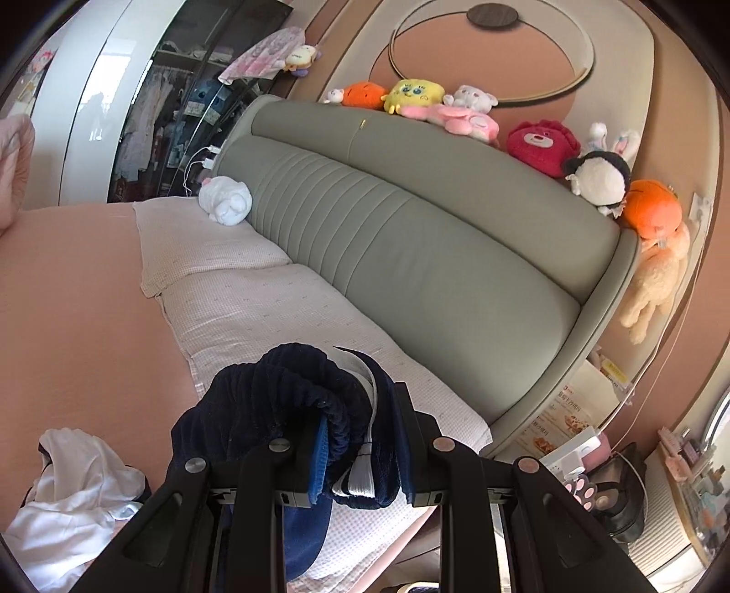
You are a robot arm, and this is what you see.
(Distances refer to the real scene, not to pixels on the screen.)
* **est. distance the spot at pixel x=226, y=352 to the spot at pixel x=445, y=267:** 448mm
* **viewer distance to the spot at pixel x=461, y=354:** 532mm
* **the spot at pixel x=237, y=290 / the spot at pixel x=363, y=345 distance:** 304mm
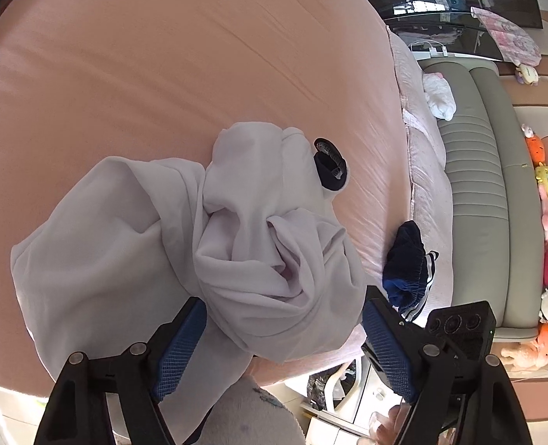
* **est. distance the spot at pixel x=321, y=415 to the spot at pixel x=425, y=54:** 2140mm
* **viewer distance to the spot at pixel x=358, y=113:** 403mm
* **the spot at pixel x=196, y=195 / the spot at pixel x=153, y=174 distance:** 28mm
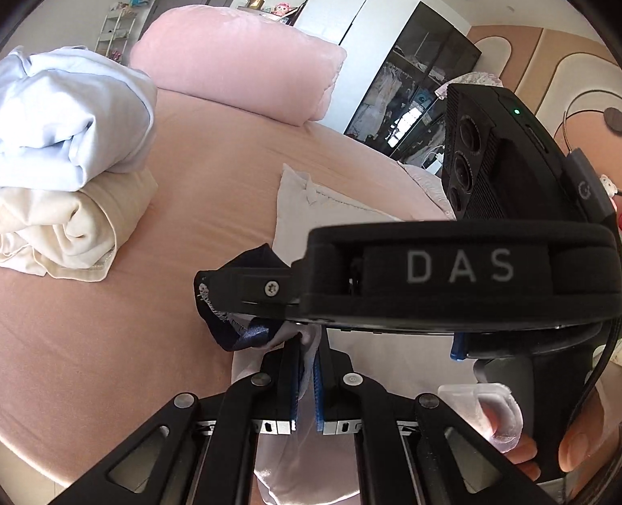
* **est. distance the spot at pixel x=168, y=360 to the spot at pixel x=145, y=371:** 16mm
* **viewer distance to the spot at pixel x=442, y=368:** 203mm
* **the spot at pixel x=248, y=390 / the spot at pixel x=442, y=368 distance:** 215mm
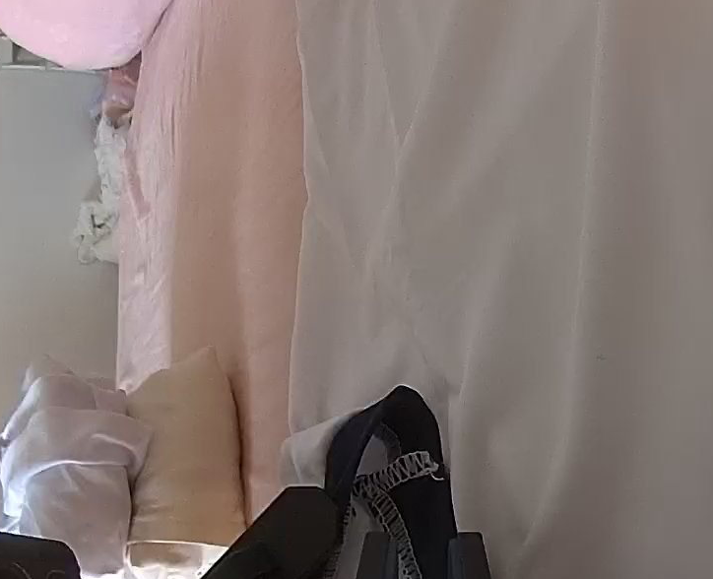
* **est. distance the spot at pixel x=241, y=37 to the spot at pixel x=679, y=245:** 428mm
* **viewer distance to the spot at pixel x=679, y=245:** 102mm
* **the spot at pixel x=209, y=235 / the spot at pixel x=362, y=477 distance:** 333mm
